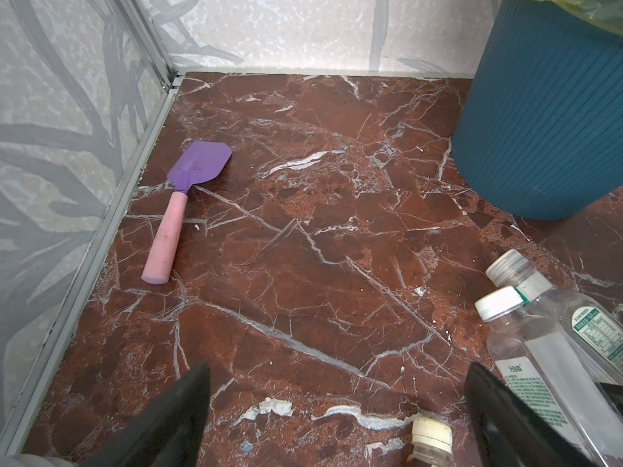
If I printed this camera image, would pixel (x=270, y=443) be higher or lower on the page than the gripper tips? Lower
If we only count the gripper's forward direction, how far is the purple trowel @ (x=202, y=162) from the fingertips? About 30.6 centimeters
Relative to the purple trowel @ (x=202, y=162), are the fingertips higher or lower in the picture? Lower
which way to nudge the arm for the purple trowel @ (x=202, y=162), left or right Left
